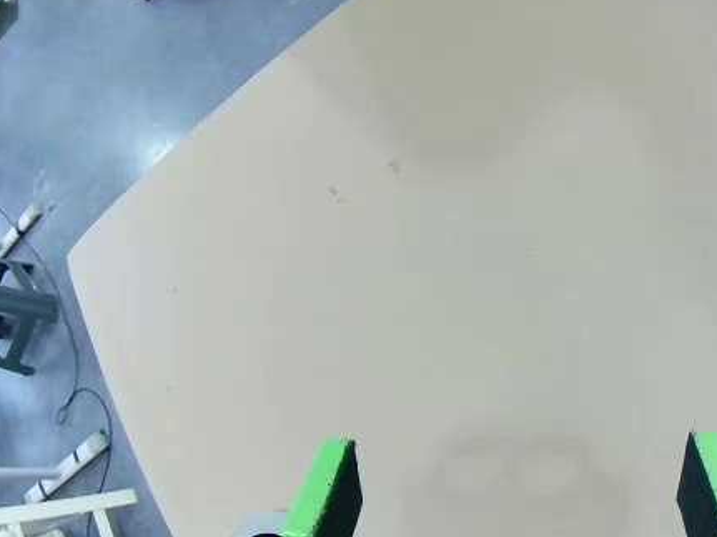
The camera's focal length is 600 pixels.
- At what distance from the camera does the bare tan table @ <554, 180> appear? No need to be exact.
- approximately 44 cm
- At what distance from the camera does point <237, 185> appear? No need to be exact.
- approximately 56 cm
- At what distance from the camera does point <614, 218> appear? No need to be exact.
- approximately 41 cm
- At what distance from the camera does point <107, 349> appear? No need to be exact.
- approximately 60 cm
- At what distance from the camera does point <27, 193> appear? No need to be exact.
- approximately 211 cm
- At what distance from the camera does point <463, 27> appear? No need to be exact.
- approximately 49 cm
